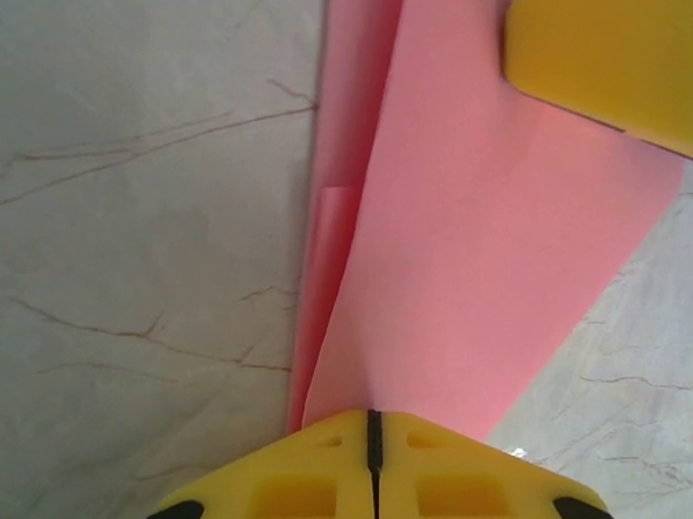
The depth at the table at pixel (117, 181) is 6.8 cm.
The depth at the point at (594, 80) is 7.4 cm.
The depth at the point at (458, 145) is 9.2 cm.
The depth at the point at (22, 109) is 6.1 cm.
The depth at the point at (547, 97) is 8.3 cm.
The depth at the point at (430, 493) is 7.0 cm.
